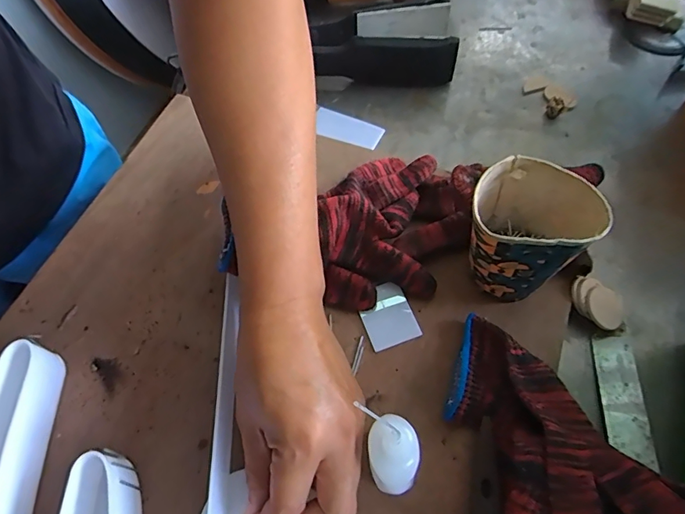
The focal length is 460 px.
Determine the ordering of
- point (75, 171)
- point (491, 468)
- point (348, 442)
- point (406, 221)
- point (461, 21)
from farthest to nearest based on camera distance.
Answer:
point (461, 21) → point (75, 171) → point (406, 221) → point (491, 468) → point (348, 442)

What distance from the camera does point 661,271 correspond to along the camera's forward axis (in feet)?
1.293

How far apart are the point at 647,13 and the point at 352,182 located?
399mm

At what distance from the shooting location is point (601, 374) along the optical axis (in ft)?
1.136

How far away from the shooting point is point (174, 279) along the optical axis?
387mm

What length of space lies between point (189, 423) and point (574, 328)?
301mm

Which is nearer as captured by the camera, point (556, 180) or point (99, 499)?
point (99, 499)

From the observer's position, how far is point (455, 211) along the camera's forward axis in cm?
38.8

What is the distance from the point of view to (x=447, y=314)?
36.0 cm

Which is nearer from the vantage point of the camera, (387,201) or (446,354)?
(446,354)

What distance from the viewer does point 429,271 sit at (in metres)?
0.361

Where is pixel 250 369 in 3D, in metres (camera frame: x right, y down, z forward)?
(-0.056, 0.068, 0.282)

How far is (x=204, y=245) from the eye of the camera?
40.4 centimetres

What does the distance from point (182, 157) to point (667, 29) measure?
554mm

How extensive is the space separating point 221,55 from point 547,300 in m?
0.288

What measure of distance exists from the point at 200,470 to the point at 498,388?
0.692 ft

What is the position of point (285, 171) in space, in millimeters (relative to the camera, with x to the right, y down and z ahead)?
(-35, -52, 284)

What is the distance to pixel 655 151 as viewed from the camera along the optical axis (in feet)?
1.459

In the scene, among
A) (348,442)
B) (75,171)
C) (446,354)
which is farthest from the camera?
(75,171)

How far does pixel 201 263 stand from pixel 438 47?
12.25 inches

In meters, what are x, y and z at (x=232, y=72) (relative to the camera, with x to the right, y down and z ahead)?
(-0.065, -0.108, 0.272)

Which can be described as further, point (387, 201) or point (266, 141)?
point (387, 201)

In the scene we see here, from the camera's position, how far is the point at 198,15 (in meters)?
0.267
